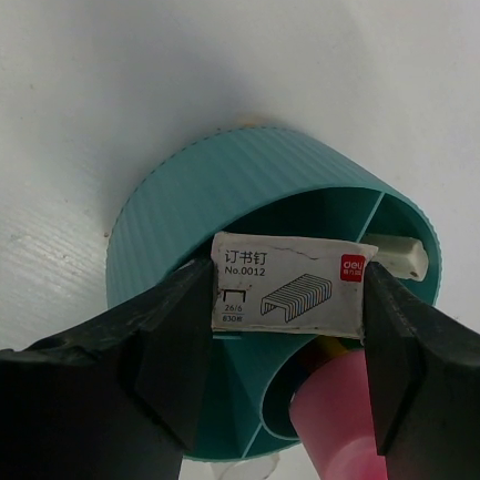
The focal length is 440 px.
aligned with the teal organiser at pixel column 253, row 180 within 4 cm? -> Yes.
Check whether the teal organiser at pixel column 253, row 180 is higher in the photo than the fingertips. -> Yes.
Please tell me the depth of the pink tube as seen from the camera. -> 13.8 cm.
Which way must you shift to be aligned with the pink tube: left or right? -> Right.
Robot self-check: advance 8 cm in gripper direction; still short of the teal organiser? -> No.
